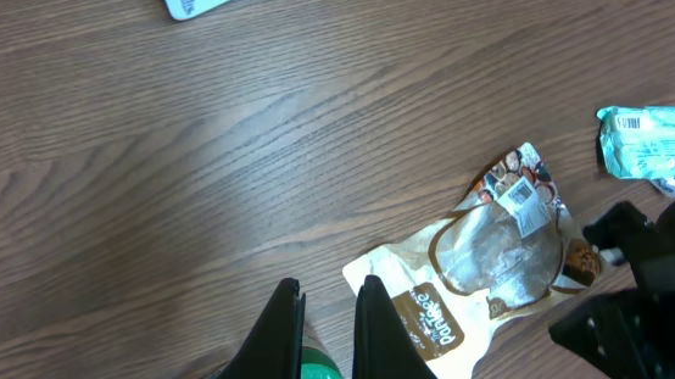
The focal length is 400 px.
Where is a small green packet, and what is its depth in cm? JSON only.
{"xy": [647, 134], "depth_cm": 41.1}
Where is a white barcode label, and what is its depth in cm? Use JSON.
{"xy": [520, 201], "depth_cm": 37.9}
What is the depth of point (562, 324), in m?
0.354
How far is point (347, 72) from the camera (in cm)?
36.7
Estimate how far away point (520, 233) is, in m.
0.379
